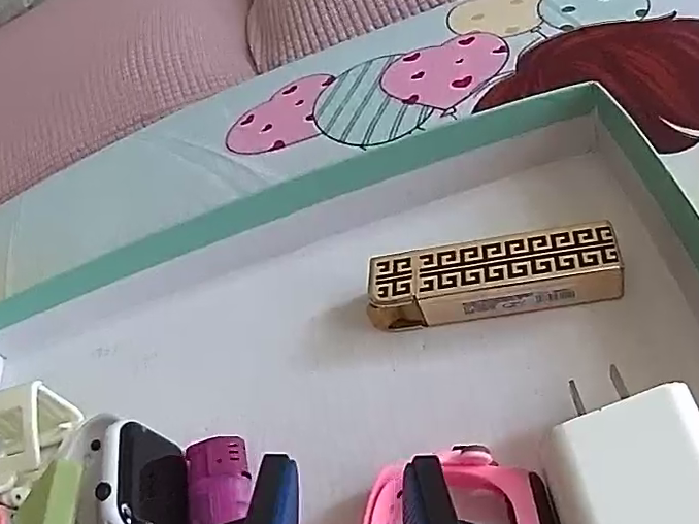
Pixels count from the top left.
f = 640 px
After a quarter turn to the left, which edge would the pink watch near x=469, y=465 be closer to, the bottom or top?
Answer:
top
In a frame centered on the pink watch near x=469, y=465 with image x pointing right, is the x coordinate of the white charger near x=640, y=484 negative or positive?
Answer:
positive
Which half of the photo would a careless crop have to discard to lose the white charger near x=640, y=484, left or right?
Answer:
right
